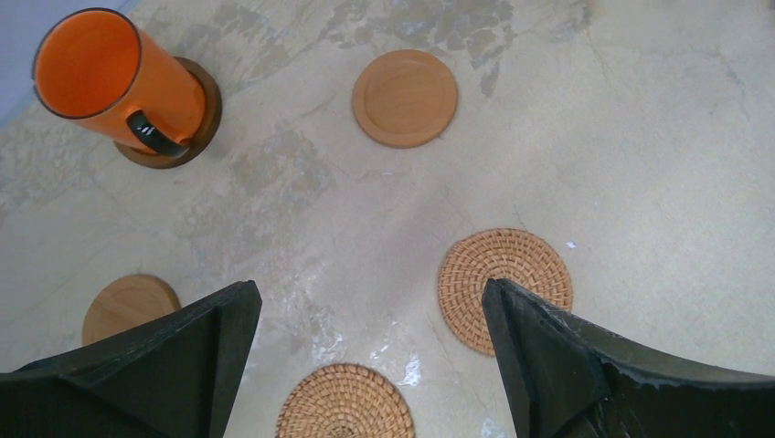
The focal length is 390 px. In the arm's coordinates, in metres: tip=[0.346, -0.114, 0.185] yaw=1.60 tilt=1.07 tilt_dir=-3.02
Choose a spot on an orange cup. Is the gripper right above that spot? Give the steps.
Orange cup: pixel (146, 119)
Where the gripper would land: (418, 302)
Gap right in the image ≈ -0.183 m
Gap up in the image ≈ 0.126 m
Image right, in the arm's axes = (cos(yaw), sin(yaw)) = (cos(1.60), sin(1.60)) = (-0.029, 1.000)
Image up, in the arm's axes = (-sin(yaw), cos(yaw)) = (-1.000, -0.029)
Move = gap right · image right + gap up · image up = -0.183 · (-0.029, 1.000) + 0.126 · (-1.000, -0.029) = (-0.121, -0.187) m
Goal = tip + move = (0.346, -0.114) + (-0.121, -0.187) = (0.225, -0.301) m
Length of the move = √((-0.121)² + (-0.187)²) = 0.223 m
Lined up (within 0.02 m)? 0.223 ≥ 0.02, so no
